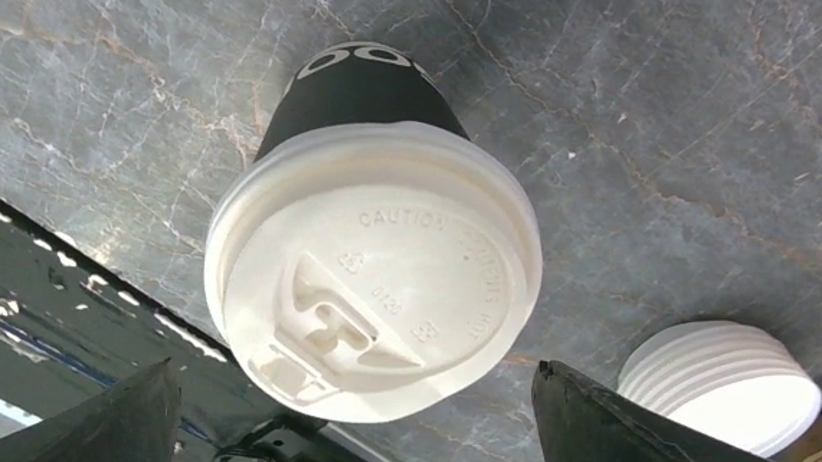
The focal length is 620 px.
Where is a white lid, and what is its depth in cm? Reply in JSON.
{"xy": [376, 262], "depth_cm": 14.4}
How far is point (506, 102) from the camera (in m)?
0.247
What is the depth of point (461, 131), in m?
0.189
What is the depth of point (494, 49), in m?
0.233
